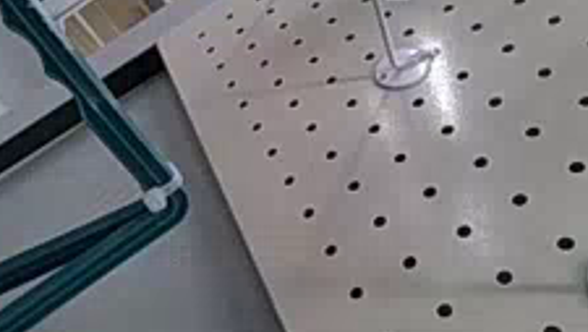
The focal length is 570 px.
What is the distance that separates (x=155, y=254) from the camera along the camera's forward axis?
0.382 m

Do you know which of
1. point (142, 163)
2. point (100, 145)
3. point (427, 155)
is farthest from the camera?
point (100, 145)

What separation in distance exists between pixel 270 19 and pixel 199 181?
14.5 cm

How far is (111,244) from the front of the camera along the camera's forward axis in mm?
214

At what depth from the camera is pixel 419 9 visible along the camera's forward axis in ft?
1.290

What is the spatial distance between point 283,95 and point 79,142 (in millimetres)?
226

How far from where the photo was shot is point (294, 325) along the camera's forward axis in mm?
280

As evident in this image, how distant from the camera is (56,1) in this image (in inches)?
162.41

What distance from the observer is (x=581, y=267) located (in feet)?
0.827

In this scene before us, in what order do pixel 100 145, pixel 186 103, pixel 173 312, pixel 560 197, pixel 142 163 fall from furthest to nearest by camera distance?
1. pixel 100 145
2. pixel 186 103
3. pixel 173 312
4. pixel 560 197
5. pixel 142 163

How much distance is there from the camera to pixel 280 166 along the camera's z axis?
1.147 ft

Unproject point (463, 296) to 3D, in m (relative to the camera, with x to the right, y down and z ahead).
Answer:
(0.072, 0.057, 0.260)

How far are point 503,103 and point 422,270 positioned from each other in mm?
106

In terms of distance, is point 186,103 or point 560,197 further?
point 186,103

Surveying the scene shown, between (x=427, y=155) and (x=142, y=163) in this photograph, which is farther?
(x=427, y=155)

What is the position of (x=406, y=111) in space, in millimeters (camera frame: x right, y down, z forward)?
(63, -32, 340)

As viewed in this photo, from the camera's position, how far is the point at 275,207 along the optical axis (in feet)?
1.085

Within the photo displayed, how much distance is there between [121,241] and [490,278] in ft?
0.524

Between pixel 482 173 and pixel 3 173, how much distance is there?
1.444 ft

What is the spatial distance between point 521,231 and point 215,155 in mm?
192

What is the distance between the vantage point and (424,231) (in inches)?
11.34

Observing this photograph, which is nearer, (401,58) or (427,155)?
(427,155)

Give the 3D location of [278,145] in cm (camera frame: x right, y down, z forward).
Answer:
(-1.1, -1.3, 36.2)
